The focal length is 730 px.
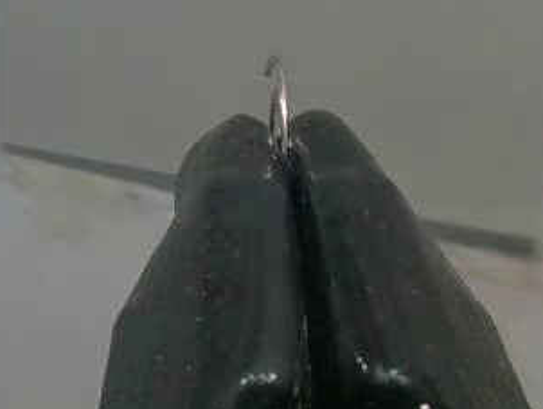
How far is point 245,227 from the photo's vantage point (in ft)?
0.231

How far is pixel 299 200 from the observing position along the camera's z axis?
0.257 feet

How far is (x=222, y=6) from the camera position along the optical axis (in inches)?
12.42

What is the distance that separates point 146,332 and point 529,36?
253 millimetres

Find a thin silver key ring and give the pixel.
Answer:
[277, 109]

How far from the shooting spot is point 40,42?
0.360 m

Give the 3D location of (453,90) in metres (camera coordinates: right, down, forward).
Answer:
(0.073, -0.046, 0.295)

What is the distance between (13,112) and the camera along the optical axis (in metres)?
0.383

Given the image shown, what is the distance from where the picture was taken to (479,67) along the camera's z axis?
0.946ft

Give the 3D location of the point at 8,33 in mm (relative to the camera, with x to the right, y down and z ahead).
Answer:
(-139, -89, 366)

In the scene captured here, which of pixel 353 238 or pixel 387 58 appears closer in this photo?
pixel 353 238

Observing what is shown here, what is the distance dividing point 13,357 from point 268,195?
1.352 ft

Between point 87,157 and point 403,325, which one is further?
point 87,157

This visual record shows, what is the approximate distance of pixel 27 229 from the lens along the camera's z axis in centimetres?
40.7

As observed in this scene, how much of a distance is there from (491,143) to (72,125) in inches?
8.07

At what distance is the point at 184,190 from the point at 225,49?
252 millimetres

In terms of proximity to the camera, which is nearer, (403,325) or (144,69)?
(403,325)

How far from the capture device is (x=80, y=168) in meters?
0.379
